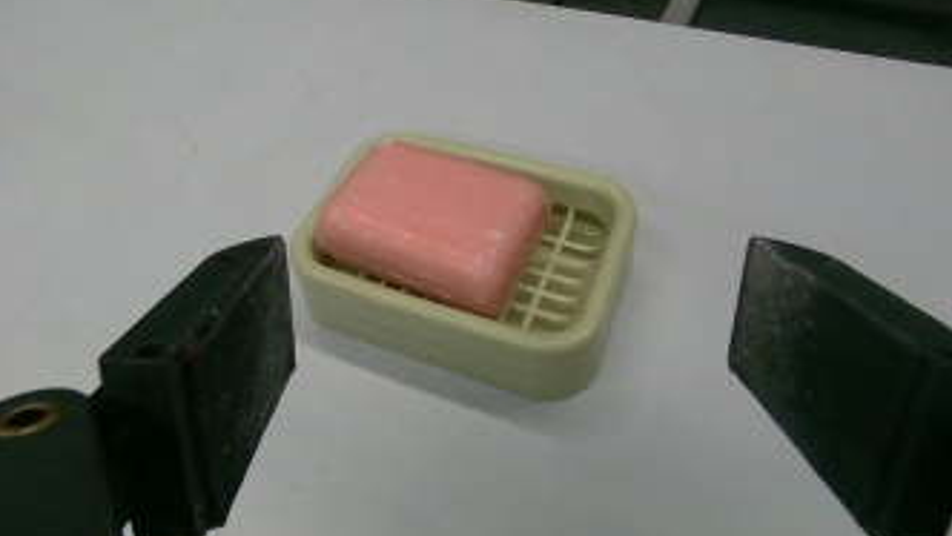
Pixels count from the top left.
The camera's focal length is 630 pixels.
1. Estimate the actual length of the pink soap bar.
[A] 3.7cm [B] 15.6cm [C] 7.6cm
[C] 7.6cm
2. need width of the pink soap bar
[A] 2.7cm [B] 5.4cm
[B] 5.4cm
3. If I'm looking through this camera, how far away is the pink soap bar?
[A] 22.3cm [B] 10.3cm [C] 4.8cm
[A] 22.3cm
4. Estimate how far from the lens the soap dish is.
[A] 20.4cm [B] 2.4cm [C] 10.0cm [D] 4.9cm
[A] 20.4cm
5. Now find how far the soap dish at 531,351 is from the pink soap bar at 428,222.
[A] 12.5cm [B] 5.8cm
[B] 5.8cm
